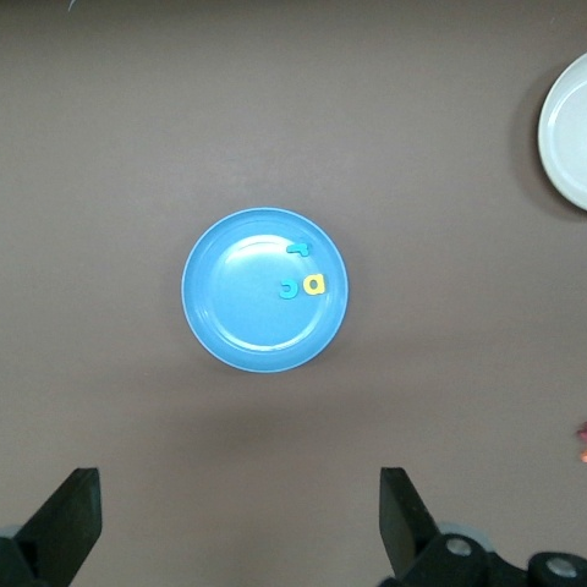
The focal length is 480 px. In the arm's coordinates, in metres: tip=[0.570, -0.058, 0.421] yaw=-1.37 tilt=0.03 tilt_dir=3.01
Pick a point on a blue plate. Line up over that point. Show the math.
Blue plate: at (263, 286)
Going straight down, the gripper lands at: (267, 307)
Error right in the image ≈ -0.005 m
Error up in the image ≈ 0.026 m
Image right, in the arm's axes = (cos(yaw), sin(yaw)) = (cos(-1.37), sin(-1.37)) = (0.199, -0.980)
Image up, in the arm's axes = (-sin(yaw), cos(yaw)) = (0.980, 0.199)
Move = error right × image right + error up × image up = -0.005 × (0.199, -0.980) + 0.026 × (0.980, 0.199) = (0.024, 0.010) m
Goal = tip + move = (0.570, -0.058) + (0.024, 0.010) = (0.594, -0.048) m
Length of the move = √(0.024² + 0.010²) = 0.026 m
Lined up already (within 0.02 m)? 0.026 ≥ 0.02, so no
